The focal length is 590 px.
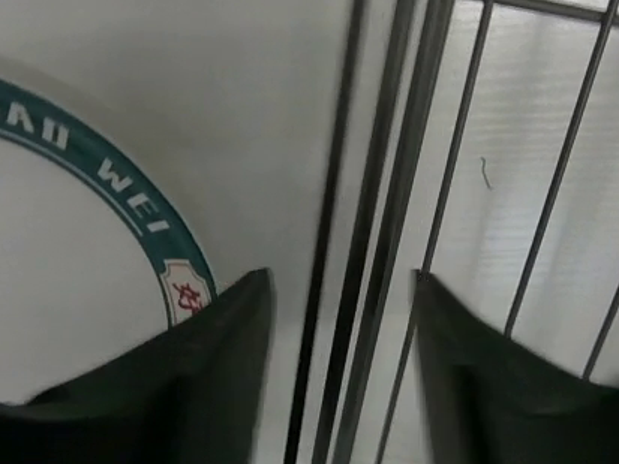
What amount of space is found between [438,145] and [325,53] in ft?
0.142

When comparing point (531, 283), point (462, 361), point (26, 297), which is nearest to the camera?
point (462, 361)

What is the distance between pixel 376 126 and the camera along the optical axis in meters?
0.173

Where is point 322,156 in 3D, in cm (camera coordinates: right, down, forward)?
(0.4, -2.3, 18.0)

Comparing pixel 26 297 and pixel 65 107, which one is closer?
pixel 65 107

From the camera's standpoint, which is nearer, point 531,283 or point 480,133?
point 480,133

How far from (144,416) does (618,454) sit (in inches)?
2.72

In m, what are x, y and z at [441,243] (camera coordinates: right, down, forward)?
(0.043, 0.004, 0.189)

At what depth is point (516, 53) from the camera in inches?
6.26

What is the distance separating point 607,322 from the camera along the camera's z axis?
0.197 m

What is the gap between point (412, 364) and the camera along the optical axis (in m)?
0.213

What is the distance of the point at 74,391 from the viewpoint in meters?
0.078

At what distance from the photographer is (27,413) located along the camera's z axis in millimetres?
64

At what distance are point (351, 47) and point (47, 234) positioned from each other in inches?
4.62

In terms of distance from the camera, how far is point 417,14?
0.157 m

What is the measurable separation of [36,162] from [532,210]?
0.156m

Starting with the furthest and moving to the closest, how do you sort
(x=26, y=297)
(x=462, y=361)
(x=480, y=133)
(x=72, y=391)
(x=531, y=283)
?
(x=26, y=297)
(x=531, y=283)
(x=480, y=133)
(x=462, y=361)
(x=72, y=391)

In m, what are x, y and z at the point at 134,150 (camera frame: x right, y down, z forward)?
(-0.053, -0.025, 0.182)

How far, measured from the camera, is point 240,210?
0.191 meters

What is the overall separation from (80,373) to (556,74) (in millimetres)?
142

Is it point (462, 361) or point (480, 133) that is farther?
point (480, 133)

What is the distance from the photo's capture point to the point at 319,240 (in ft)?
0.633

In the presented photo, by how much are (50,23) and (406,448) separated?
0.633ft
